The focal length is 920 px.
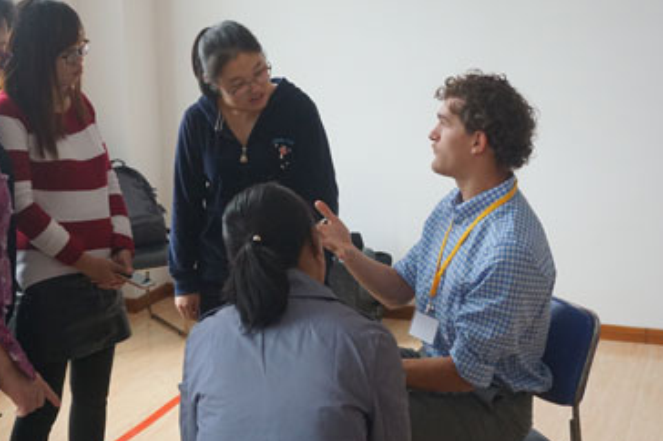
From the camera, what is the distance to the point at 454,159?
203cm

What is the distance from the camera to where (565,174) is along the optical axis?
414 cm

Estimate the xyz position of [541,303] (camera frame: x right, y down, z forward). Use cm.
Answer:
(43, 17, 193)

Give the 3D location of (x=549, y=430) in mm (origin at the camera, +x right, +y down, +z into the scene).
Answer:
(742, 720, 3270)

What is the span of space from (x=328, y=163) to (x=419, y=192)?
79.9 inches

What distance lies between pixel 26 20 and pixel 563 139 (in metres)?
2.71

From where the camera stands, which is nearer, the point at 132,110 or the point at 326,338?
the point at 326,338

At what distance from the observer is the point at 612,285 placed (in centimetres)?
418

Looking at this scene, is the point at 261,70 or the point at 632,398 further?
the point at 632,398

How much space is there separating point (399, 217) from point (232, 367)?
2982mm

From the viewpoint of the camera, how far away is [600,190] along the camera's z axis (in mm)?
4114

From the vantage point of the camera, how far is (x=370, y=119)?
4.35 meters

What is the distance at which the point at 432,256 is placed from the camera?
7.05ft

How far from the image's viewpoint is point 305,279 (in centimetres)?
150

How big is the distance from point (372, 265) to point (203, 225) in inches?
18.3

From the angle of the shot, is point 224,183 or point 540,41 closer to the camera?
point 224,183

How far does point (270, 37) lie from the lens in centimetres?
443

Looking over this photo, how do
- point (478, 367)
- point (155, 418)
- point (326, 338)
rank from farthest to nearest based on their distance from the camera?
point (155, 418)
point (478, 367)
point (326, 338)

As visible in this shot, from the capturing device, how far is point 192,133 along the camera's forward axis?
7.44ft

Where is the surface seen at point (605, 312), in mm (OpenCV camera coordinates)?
(1205, 404, 4211)

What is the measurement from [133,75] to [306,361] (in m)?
3.24

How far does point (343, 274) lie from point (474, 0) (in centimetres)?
134

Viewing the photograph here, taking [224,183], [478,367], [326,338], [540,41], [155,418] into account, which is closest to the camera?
[326,338]
